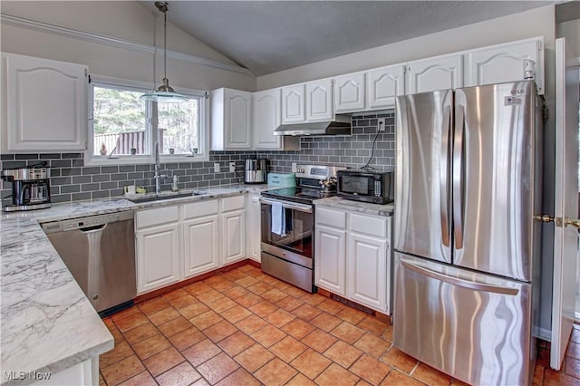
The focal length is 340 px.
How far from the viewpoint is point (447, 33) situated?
286cm

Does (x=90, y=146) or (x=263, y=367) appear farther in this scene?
(x=90, y=146)

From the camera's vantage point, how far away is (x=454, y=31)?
2.82 m

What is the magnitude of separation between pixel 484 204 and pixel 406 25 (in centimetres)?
183

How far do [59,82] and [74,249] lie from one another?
132 centimetres

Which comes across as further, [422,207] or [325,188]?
[325,188]

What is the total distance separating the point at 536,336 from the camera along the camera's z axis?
2.09 meters

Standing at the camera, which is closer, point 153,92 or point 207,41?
point 153,92

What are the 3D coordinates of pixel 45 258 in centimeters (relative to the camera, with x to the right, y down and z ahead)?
(-110, 30, 152)

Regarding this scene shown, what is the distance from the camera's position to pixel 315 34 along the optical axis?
336cm

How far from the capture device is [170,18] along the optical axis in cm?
360

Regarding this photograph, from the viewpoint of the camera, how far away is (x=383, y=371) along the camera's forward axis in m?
2.16

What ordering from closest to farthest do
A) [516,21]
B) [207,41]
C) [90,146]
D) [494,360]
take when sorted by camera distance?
[494,360] → [516,21] → [90,146] → [207,41]

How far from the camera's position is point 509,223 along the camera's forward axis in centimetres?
181

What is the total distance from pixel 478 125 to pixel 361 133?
64.5 inches

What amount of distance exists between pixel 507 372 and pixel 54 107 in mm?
3576

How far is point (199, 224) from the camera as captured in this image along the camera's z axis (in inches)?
136

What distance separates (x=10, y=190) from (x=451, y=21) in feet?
12.7

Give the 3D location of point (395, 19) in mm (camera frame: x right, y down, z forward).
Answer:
(895, -1471, 2852)

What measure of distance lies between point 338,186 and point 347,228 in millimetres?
494

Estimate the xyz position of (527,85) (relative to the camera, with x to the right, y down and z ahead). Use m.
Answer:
(1.23, -0.55, 1.74)

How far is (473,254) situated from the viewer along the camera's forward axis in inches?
76.2

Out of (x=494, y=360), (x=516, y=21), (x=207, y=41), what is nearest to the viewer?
(x=494, y=360)
